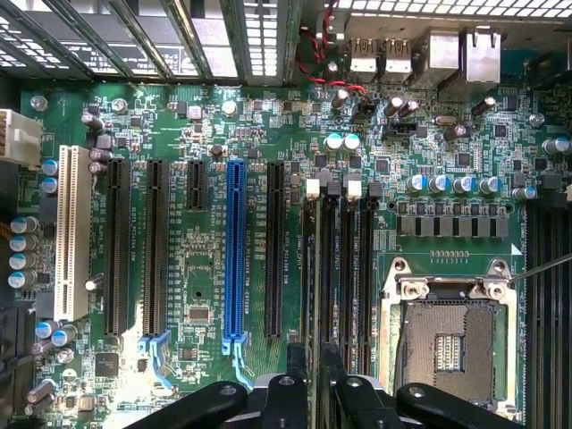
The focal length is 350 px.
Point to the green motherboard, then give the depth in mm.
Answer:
(205, 133), 189 mm

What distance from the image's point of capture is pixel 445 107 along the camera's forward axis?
19.4 cm

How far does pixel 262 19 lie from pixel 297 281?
0.12 meters

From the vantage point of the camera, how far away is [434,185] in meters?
0.19

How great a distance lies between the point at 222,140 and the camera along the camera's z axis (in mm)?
189

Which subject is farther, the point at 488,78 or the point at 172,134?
the point at 172,134

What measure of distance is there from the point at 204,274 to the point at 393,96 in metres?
0.14

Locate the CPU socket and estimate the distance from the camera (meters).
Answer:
[447, 343], 0.189 meters

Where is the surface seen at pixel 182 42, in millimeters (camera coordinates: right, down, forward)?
(-44, -75, 148)

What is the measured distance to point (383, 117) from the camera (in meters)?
0.19

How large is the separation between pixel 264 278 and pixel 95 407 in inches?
4.38

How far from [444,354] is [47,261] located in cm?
21.7

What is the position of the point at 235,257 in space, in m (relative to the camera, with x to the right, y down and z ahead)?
(-0.026, 0.021, 0.184)

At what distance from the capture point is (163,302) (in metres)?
0.18

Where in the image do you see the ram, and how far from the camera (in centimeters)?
[310,268], 18.8 centimeters

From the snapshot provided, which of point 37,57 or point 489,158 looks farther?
point 489,158

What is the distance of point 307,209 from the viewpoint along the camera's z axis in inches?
7.42

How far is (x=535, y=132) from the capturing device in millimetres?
196

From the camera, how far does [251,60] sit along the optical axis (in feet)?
0.53

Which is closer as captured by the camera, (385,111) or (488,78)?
(488,78)
